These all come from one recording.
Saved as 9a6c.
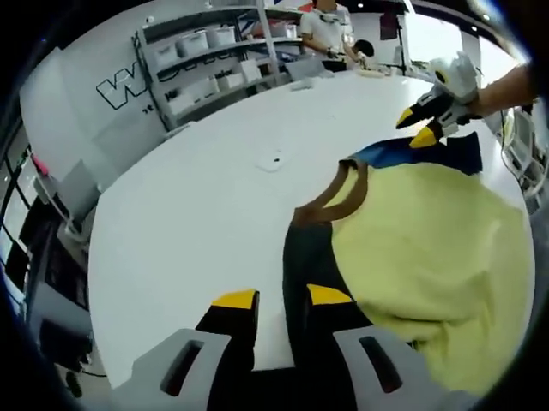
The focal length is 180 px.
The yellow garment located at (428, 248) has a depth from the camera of 15 centimetres.
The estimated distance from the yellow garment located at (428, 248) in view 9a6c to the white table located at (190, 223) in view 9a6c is 33 centimetres.
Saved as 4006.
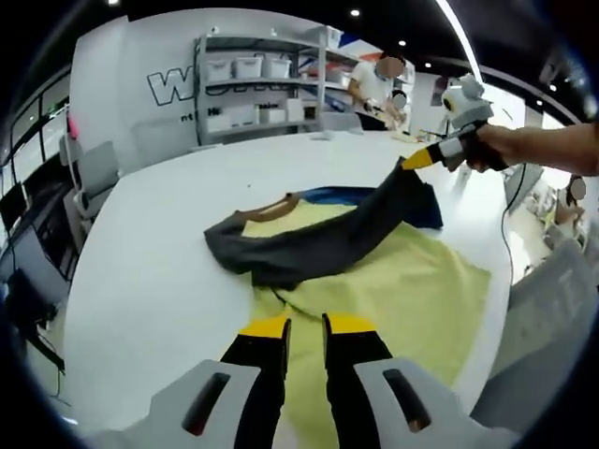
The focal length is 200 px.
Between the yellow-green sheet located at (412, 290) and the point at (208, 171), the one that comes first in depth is the yellow-green sheet located at (412, 290).
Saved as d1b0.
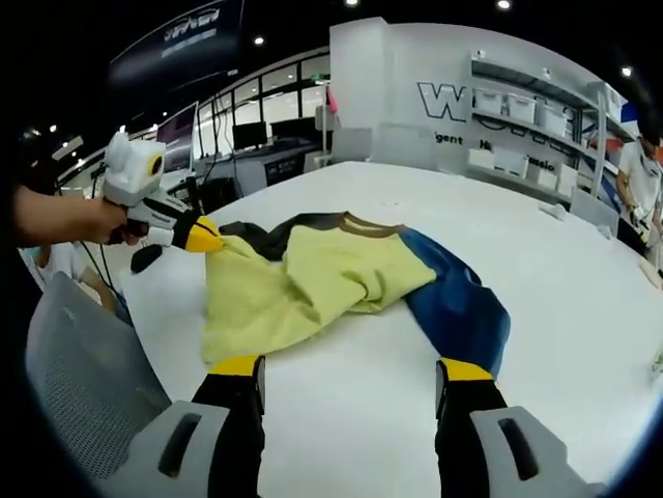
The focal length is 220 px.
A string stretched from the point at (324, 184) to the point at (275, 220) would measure 32 centimetres.
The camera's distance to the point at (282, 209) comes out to 55 centimetres.
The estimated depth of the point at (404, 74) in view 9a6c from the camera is 127 centimetres.
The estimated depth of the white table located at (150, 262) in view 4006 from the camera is 25 centimetres.
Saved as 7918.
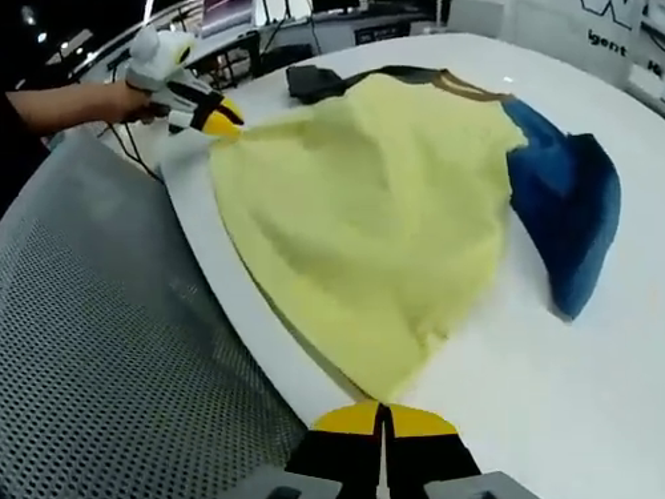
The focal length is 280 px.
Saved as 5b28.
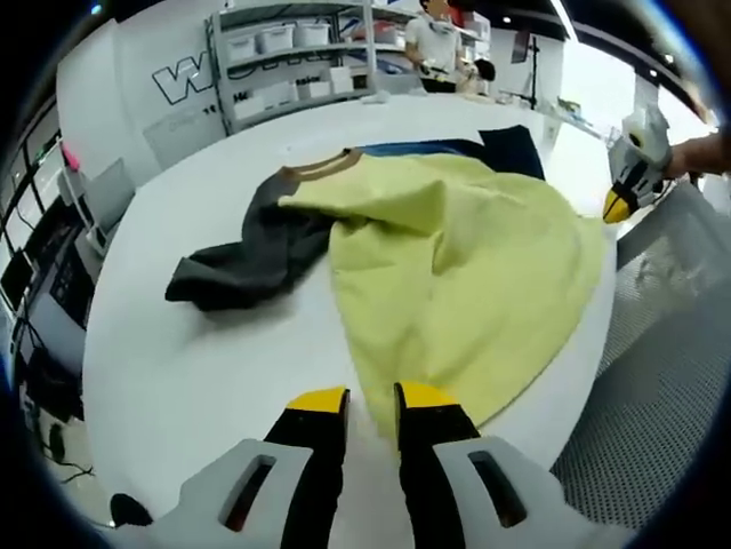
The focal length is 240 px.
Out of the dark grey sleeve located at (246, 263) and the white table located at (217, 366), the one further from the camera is the dark grey sleeve.
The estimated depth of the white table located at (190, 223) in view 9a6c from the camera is 26 centimetres.
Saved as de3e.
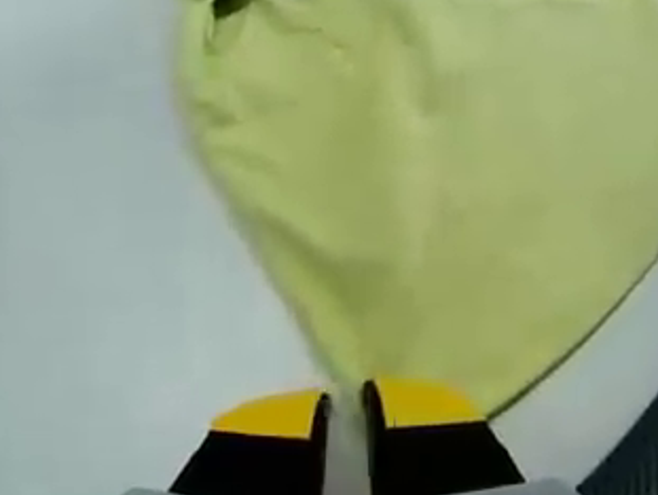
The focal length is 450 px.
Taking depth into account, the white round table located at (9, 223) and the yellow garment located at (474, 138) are 21 centimetres apart.
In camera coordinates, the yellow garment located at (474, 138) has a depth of 17 centimetres.
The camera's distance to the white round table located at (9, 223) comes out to 17 centimetres.
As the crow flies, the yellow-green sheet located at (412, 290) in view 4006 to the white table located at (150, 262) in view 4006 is 40 centimetres.
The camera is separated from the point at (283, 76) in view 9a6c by 210 centimetres.
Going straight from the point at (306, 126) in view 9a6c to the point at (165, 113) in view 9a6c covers 181 centimetres.
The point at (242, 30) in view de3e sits 21 centimetres from the camera.
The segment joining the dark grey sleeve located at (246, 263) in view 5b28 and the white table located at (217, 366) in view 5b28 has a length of 9 centimetres.
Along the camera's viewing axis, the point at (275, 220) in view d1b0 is 49 centimetres out.
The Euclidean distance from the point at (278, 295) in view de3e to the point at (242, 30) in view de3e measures 14 centimetres.
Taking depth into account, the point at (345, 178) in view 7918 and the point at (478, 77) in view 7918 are 39 centimetres apart.
